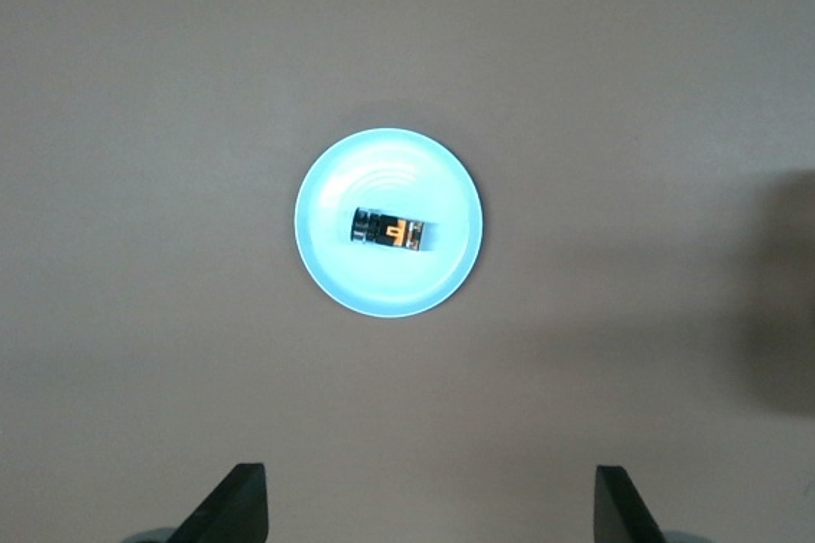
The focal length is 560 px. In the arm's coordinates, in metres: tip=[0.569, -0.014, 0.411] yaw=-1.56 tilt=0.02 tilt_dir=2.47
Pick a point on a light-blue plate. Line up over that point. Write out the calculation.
Light-blue plate: at (395, 172)
Going straight down, the gripper lands at: (461, 304)
Gap right in the picture: about -0.064 m
Gap up in the picture: about 0.134 m
Picture right, in the arm's axes = (cos(yaw), sin(yaw)) = (cos(-1.56), sin(-1.56)) = (0.011, -1.000)
Picture up, in the arm's axes = (-sin(yaw), cos(yaw)) = (1.000, 0.011)
Move = gap right * picture right + gap up * picture up = -0.064 * (0.011, -1.000) + 0.134 * (1.000, 0.011) = (0.133, 0.065) m
Target = tip + move = (0.569, -0.014) + (0.133, 0.065) = (0.702, 0.051) m
Distance to move = sqrt(0.133^2 + 0.065^2) = 0.148 m
Lined up already (within 0.02 m)? 0.148 >= 0.02, so no
